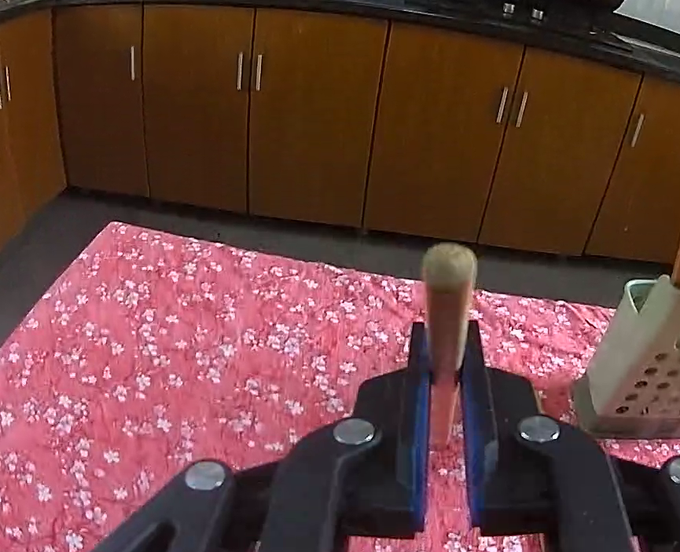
i need the depth for the spot at (493, 315)
Answer:
About 40.1 cm
i need the depth for the spot at (376, 208)
Answer:
About 151.6 cm
i need the depth for the spot at (560, 128)
Answer:
About 125.8 cm
i need the depth for the spot at (123, 383)
Answer:
About 31.8 cm
i need the depth for the spot at (208, 301)
Answer:
About 39.1 cm
i need the depth for the spot at (576, 485)
Answer:
About 6.2 cm
Tell me the distance between the camera and the spot at (162, 187).
Answer:
About 156.9 cm
